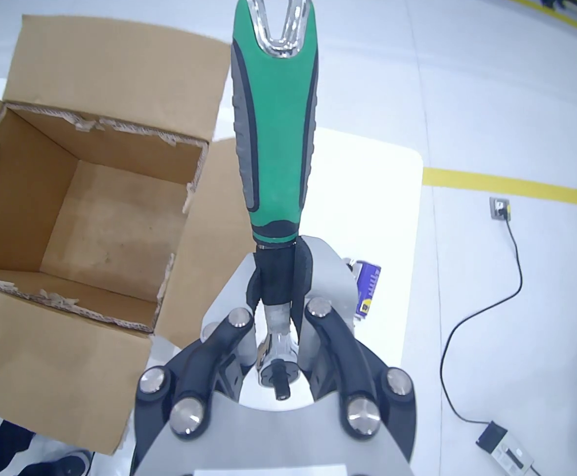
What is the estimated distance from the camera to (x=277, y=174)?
84 mm

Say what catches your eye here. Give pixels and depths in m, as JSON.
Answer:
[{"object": "blue can", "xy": [368, 288], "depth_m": 0.392}]

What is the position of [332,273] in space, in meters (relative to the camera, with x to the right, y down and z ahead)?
(0.016, 0.015, 0.093)

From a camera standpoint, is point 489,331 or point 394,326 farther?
point 489,331

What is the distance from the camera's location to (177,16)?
1.27 meters

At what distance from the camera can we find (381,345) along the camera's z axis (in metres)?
0.42

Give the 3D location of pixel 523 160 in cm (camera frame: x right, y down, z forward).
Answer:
(133.5, -43.6, 127.8)

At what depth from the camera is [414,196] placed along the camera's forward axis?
482mm

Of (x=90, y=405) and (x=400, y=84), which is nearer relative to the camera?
(x=90, y=405)

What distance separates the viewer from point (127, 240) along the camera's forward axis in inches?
15.88

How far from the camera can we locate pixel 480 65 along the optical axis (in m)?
1.40

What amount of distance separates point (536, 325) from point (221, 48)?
1.64 meters

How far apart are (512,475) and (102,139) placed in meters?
1.74

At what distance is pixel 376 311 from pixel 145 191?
476 mm

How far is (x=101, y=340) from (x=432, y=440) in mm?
1249

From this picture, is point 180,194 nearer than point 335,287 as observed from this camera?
No

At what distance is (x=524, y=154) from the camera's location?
4.223 ft

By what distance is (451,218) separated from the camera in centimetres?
114.8
